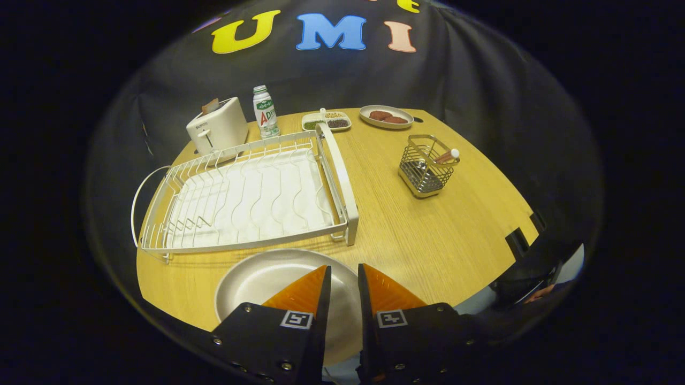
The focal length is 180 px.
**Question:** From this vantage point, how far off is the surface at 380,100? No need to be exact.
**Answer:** 773 mm

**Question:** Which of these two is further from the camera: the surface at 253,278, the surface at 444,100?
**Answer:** The surface at 444,100

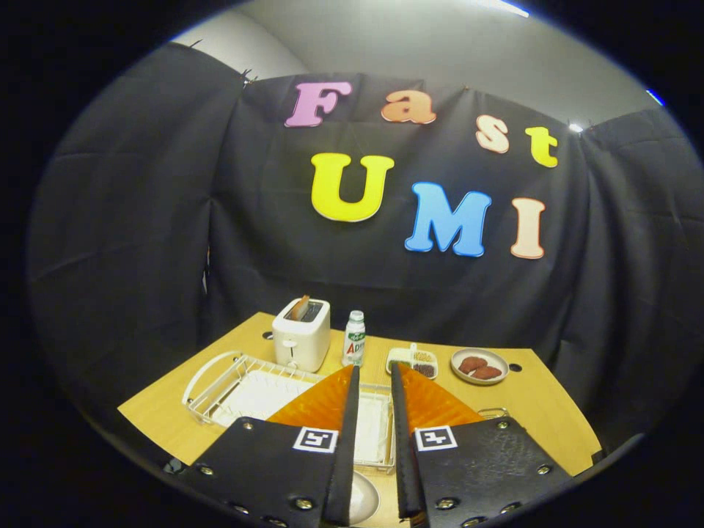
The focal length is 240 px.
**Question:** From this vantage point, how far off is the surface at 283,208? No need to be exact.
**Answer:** 915 mm

